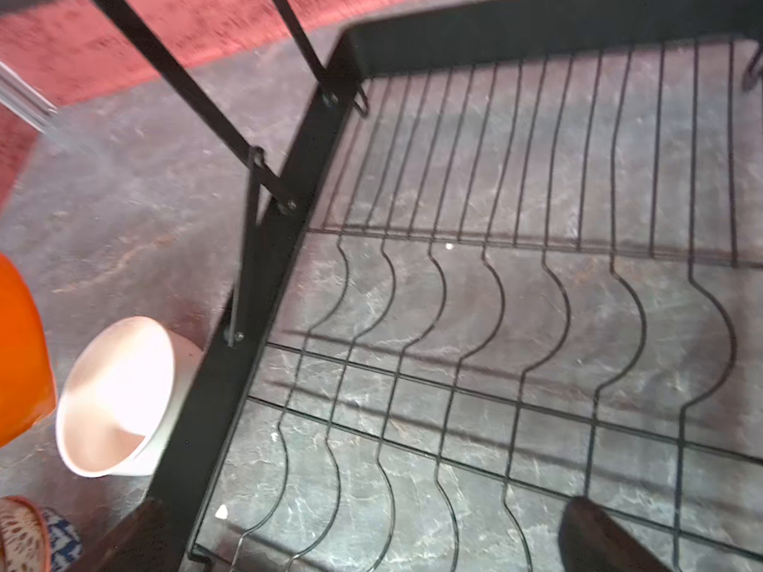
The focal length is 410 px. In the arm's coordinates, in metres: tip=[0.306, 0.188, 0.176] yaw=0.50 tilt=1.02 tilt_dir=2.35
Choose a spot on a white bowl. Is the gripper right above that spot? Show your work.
White bowl: pixel (130, 379)
Going straight down, the gripper lands at: (472, 522)
Offset right in the image ≈ -0.274 m
Offset up in the image ≈ 0.104 m
Image right, in the arm's axes = (cos(yaw), sin(yaw)) = (cos(0.50), sin(0.50)) = (0.878, 0.479)
Image up, in the arm's axes = (-sin(yaw), cos(yaw)) = (-0.479, 0.878)
Move = offset right × image right + offset up × image up = -0.274 × (0.878, 0.479) + 0.104 × (-0.479, 0.878) = (-0.290, -0.040) m
Goal = tip + move = (0.306, 0.188) + (-0.290, -0.040) = (0.016, 0.148) m
Length of the move = √((-0.290)² + (-0.040)²) = 0.293 m
Lined up (within 0.02 m)? 0.293 ≥ 0.02, so no
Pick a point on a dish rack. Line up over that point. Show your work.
Dish rack: pixel (511, 442)
Going straight down, the gripper lands at: (472, 522)
Offset right in the image ≈ 0.028 m
Offset up in the image ≈ 0.038 m
Image right, in the arm's axes = (cos(yaw), sin(yaw)) = (cos(0.50), sin(0.50)) = (0.878, 0.479)
Image up, in the arm's axes = (-sin(yaw), cos(yaw)) = (-0.479, 0.878)
Move = offset right × image right + offset up × image up = 0.028 × (0.878, 0.479) + 0.038 × (-0.479, 0.878) = (0.006, 0.047) m
Goal = tip + move = (0.306, 0.188) + (0.006, 0.047) = (0.312, 0.235) m
Length of the move = √(0.006² + 0.047²) = 0.047 m
Lined up before the move (within 0.02 m)? 0.047 ≥ 0.02, so no
